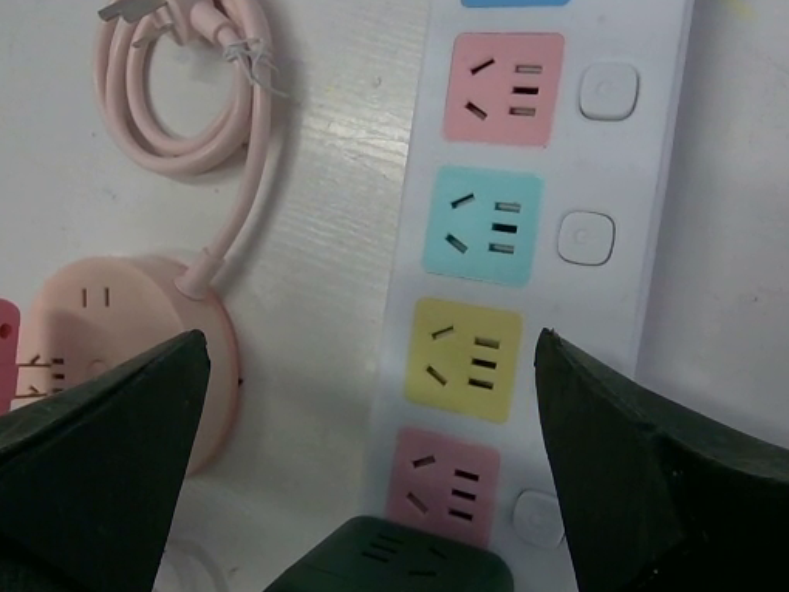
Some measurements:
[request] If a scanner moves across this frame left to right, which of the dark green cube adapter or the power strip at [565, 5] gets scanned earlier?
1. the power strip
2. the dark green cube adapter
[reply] 2
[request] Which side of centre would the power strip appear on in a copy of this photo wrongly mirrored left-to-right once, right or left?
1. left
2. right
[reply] 1
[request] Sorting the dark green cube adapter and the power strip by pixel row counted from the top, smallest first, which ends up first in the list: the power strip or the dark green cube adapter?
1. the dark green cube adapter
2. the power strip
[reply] 2
